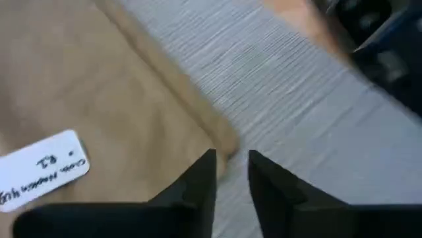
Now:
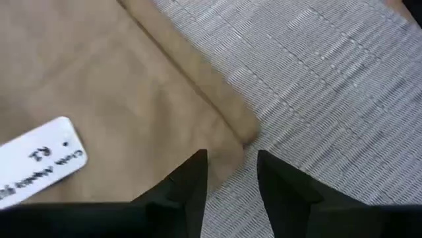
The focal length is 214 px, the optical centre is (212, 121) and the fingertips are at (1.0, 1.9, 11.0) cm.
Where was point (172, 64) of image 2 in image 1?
[170, 91]
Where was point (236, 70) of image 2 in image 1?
[220, 98]
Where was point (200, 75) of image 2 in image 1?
[193, 100]
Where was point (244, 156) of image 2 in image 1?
[227, 167]
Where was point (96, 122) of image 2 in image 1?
[100, 136]
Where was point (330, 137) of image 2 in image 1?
[296, 152]
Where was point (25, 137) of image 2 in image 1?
[35, 146]
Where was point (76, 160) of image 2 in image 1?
[79, 168]
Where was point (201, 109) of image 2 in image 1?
[192, 128]
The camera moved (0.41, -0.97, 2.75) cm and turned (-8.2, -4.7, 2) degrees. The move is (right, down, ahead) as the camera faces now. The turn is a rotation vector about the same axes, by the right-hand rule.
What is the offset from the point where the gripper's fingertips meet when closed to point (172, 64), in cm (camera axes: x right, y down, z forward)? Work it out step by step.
In image 1: (170, 91)
Lens distortion: small
With the camera's turn undone = (170, 91) rotated by (8.2, 4.7, -2) degrees = (185, 61)
Parallax in x = 185 − 172 = 13 px
Pixels from centre = 185 − 212 = -27 px
Depth = (focal length × move right − pixels from centre × move ahead) / parallax = (214 × 0.41 − (-27) × 2.75) / 13 = (87.74 − (-74.25)) / 13 = 161.99 / 13 = 12.5 cm
Right of the camera = (x − centre x) × depth / focal length = (172 − 212) × 12.5 / 214 = -2.3 cm
Down from the camera = (y − centre y) × depth / focal length = (64 − 121) × 12.5 / 214 = -3.3 cm
Offset = (right, down, depth) − fingertips = (-2.3, -3.3, 12.5) − (1.0, 1.9, 11.0) = (-3.3, -5.2, 1.5) cm
Would closing now pinch that exact spot? no
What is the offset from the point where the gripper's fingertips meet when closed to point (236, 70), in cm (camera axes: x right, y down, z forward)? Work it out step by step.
In image 1: (220, 98)
Lens distortion: small
With the camera's turn undone = (220, 98) rotated by (8.2, 4.7, -2) degrees = (237, 65)
Parallax in y = 65 − 70 = -5 px, too small to triangulate
Estimated depth ≈ 12.8 cm
Right of the camera = (x − centre x) × depth / focal length = (236 − 212) × 12.8 / 214 = 1.4 cm
Down from the camera = (y − centre y) × depth / focal length = (70 − 121) × 12.8 / 214 = -3.1 cm
Offset = (right, down, depth) − fingertips = (1.4, -3.1, 12.8) − (1.0, 1.9, 11.0) = (0.4, -5.0, 1.8) cm
Would closing now pinch that exact spot? no
